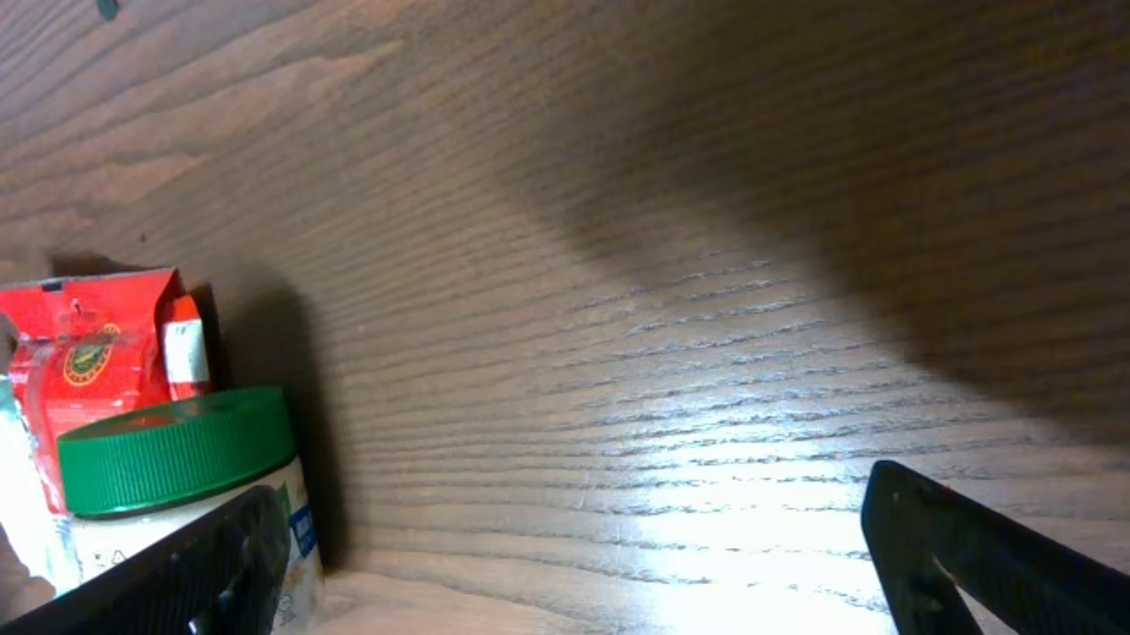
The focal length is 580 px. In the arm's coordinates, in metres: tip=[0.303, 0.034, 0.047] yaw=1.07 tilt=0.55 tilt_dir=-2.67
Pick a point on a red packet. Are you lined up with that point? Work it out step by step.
Red packet: at (108, 358)
Spot straight below the gripper: (667, 422)
Offset right in the picture ≈ -0.225 m
Offset up in the picture ≈ -0.001 m
Picture right, in the arm's axes = (cos(yaw), sin(yaw)) = (cos(1.07), sin(1.07)) = (0.480, 0.877)
Picture up, in the arm's axes = (-sin(yaw), cos(yaw)) = (-0.877, 0.480)
Move = offset right * picture right + offset up * picture up = -0.225 * (0.480, 0.877) + (-0.001) * (-0.877, 0.480) = (-0.107, -0.198) m
Goal = tip + move = (0.303, 0.034) + (-0.107, -0.198) = (0.196, -0.164) m
Length of the move = sqrt((-0.107)^2 + (-0.198)^2) = 0.225 m
Lined up (within 0.02 m)? 0.225 >= 0.02, so no
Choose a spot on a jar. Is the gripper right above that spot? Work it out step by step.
Jar: at (163, 461)
Spot straight below the gripper: (667, 422)
Offset right in the picture ≈ -0.136 m
Offset up in the picture ≈ -0.018 m
Picture right, in the arm's axes = (cos(yaw), sin(yaw)) = (cos(1.07), sin(1.07)) = (0.480, 0.877)
Picture up, in the arm's axes = (-sin(yaw), cos(yaw)) = (-0.877, 0.480)
Move = offset right * picture right + offset up * picture up = -0.136 * (0.480, 0.877) + (-0.018) * (-0.877, 0.480) = (-0.049, -0.128) m
Goal = tip + move = (0.303, 0.034) + (-0.049, -0.128) = (0.254, -0.094) m
Length of the move = sqrt((-0.049)^2 + (-0.128)^2) = 0.137 m
Lined up (within 0.02 m)? 0.137 >= 0.02, so no
